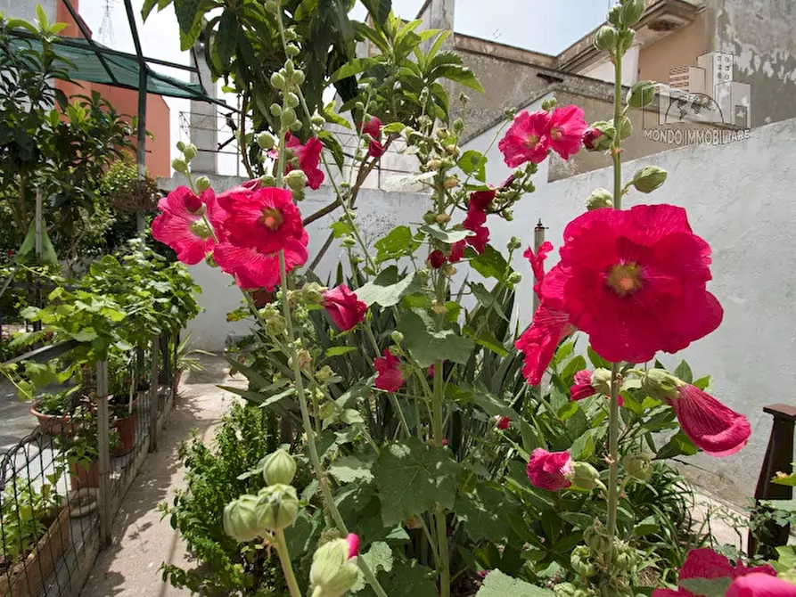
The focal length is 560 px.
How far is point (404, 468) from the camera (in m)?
0.589
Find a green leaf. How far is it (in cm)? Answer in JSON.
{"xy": [414, 479], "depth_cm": 57.6}
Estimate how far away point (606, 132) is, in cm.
44.1
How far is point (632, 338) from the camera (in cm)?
38.9
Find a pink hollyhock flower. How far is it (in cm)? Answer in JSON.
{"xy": [635, 282], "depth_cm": 39.3}
